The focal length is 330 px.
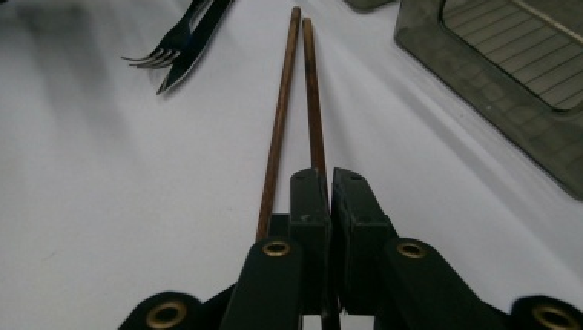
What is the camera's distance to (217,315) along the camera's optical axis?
6.0 centimetres

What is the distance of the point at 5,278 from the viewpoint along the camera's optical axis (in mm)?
157

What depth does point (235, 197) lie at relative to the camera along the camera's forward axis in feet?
0.564

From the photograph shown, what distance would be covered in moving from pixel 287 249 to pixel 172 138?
0.149 meters

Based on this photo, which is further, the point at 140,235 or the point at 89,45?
the point at 89,45

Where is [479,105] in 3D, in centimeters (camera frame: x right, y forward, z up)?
(10.4, 18.4, 3.3)

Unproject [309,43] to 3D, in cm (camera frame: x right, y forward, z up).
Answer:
(1.2, 22.6, 8.2)

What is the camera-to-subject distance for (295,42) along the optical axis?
0.750 feet

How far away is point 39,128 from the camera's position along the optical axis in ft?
0.677

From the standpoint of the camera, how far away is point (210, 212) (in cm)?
16.8

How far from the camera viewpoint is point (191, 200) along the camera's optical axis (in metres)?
0.173

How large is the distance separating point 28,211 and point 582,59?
13.23 inches

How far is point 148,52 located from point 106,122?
0.063m

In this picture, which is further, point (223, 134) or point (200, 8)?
point (200, 8)

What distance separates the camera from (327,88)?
20.8cm

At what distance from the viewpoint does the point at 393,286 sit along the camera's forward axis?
6.1cm

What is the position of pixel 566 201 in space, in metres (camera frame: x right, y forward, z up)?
(0.132, 0.159, -0.018)

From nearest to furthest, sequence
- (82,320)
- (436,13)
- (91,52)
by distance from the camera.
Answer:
1. (82,320)
2. (436,13)
3. (91,52)

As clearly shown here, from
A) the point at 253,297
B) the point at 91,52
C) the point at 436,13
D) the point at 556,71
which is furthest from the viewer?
the point at 91,52

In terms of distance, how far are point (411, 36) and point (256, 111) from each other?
0.107 m

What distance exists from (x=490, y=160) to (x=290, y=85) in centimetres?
12.0

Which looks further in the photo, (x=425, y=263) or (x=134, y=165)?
(x=134, y=165)

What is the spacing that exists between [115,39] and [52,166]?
111 millimetres
